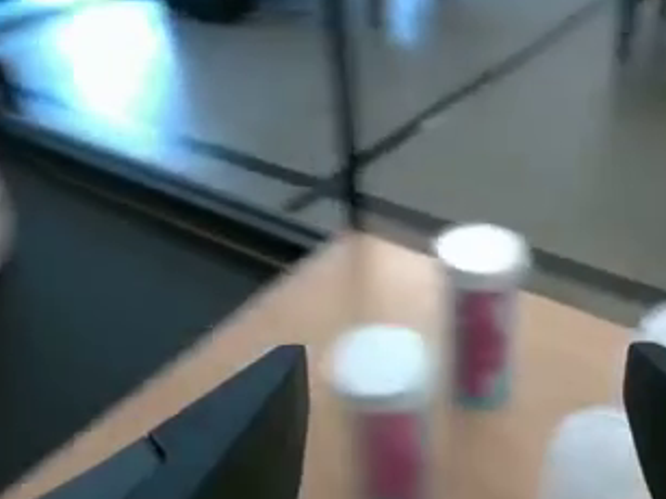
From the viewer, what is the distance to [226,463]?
7.2 cm

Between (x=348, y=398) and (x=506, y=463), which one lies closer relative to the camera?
(x=348, y=398)

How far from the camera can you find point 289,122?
243.7 cm

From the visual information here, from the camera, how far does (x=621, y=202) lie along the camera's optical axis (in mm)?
1825

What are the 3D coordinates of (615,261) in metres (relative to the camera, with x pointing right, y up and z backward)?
(0.678, -0.028, -1.624)

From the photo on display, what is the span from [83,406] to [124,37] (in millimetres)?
3256

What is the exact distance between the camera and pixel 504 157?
2095 mm

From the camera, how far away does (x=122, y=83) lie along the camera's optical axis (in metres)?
2.873

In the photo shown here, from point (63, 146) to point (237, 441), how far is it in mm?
481

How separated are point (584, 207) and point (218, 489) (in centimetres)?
189.3

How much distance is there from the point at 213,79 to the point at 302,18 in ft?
2.305

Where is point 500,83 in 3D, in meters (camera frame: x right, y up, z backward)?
(0.612, 0.605, -2.521)

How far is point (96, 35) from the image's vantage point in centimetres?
337.0

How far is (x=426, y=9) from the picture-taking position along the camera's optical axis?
10.639 ft

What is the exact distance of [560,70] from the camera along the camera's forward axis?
8.441 ft

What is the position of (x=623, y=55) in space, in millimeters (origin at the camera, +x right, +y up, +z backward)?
(1129, 755, -2622)

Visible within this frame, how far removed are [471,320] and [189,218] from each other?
25.6 cm

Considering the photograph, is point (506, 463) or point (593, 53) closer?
point (506, 463)

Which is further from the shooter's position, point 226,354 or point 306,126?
point 306,126

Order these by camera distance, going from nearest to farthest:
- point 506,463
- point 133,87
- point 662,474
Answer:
point 662,474, point 506,463, point 133,87

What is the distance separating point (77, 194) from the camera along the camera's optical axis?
484 mm

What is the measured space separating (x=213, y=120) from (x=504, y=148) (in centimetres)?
101.7

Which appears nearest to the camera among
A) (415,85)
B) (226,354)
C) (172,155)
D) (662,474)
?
(662,474)
